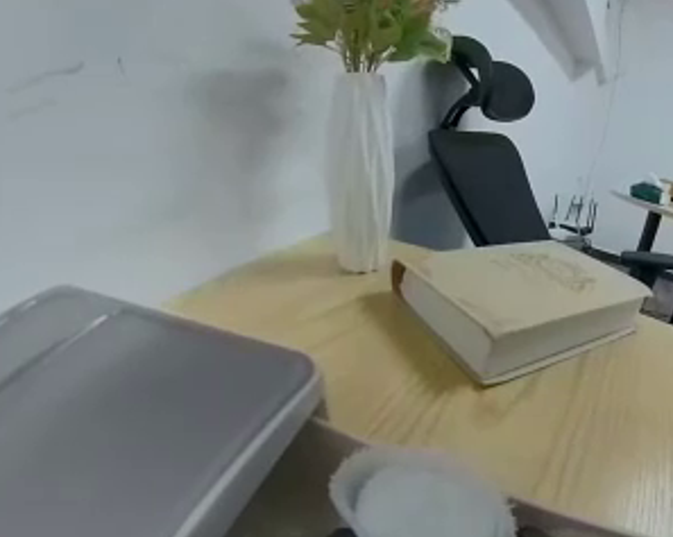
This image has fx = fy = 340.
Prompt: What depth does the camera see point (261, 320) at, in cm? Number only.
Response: 34.8

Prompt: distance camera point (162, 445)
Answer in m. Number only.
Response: 0.104

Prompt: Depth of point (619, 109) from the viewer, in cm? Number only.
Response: 242.6

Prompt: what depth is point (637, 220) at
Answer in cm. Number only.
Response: 250.9

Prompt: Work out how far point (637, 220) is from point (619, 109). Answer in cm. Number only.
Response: 106.1

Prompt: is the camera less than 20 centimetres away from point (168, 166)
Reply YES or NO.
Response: NO.

